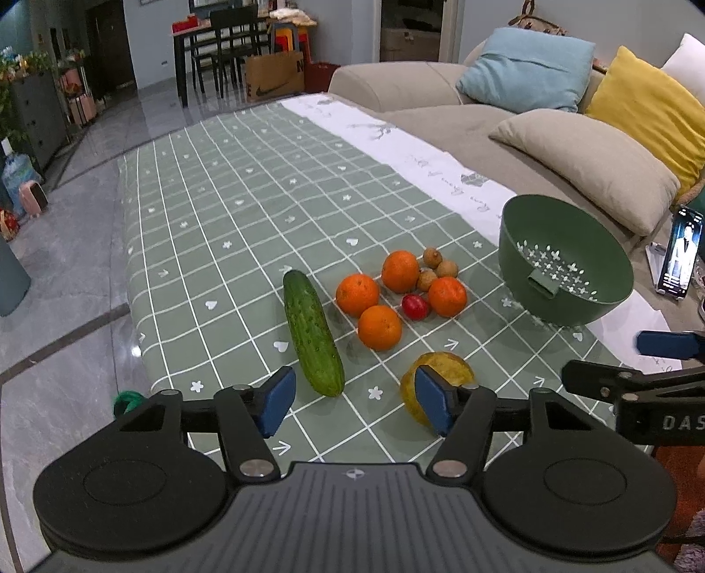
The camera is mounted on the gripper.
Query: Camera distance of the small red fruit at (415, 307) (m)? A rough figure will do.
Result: About 0.34 m.
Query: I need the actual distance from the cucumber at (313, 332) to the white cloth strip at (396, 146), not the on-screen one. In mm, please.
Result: About 506 mm.
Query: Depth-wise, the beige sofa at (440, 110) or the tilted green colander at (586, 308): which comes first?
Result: The tilted green colander.
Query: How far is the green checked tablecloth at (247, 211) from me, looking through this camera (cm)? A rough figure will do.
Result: About 48 cm.
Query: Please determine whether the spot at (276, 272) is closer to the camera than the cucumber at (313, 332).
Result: No.
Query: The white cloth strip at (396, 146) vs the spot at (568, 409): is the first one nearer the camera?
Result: No.
